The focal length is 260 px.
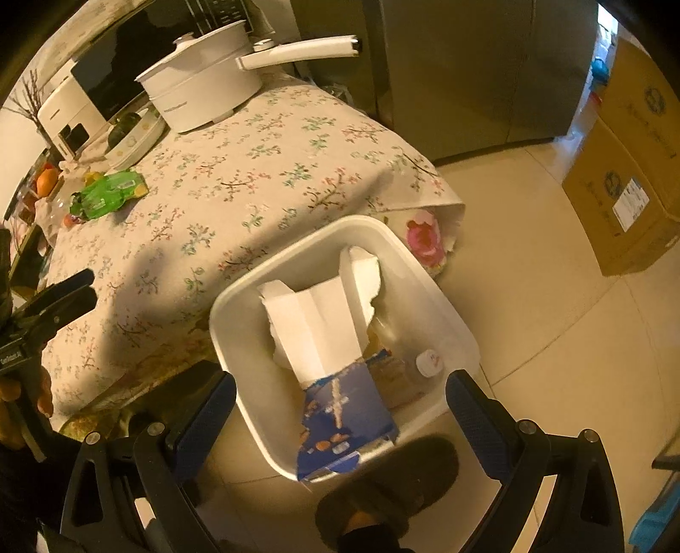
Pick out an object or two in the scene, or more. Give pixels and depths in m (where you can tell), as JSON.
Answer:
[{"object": "torn white carton sheet", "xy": [323, 323], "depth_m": 0.308}, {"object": "white cap", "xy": [429, 362], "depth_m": 0.293}, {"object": "white bin", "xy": [238, 306], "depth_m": 0.293}, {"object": "blue snack box", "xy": [344, 409], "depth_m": 0.228}, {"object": "steel fridge", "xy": [468, 72]}]

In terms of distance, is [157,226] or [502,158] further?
[502,158]

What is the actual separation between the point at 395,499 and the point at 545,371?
391mm

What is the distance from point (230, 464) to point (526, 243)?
33.47 inches

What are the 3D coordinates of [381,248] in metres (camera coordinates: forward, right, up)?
(0.297, 0.045, 0.059)

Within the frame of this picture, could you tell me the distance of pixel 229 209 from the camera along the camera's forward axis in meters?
0.255

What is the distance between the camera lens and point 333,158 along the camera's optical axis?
10.13 inches

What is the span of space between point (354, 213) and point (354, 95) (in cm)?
47.5

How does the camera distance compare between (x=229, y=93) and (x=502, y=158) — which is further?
(x=502, y=158)

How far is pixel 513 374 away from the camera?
16.73 inches

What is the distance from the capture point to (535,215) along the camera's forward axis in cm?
53.3

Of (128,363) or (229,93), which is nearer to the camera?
(128,363)

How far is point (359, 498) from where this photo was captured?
12.75 inches

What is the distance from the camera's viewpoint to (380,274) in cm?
35.0

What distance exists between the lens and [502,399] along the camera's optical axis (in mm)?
413

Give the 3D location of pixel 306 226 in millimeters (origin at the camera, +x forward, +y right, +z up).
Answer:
(262, -37, 75)

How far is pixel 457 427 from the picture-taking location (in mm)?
408

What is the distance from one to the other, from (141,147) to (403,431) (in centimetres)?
67.4
